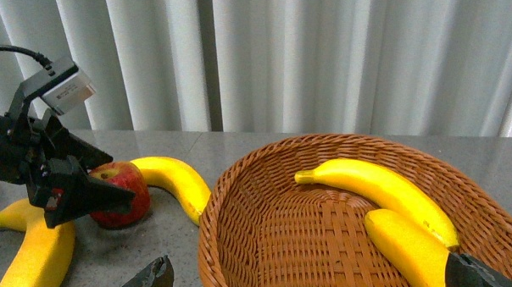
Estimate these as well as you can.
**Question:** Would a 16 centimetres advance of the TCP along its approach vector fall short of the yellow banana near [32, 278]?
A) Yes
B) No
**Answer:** B) No

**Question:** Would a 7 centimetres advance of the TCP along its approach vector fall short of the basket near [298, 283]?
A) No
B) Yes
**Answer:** B) Yes

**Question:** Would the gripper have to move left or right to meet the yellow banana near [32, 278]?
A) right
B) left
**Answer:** B) left

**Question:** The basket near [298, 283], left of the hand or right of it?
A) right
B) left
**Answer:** A) right

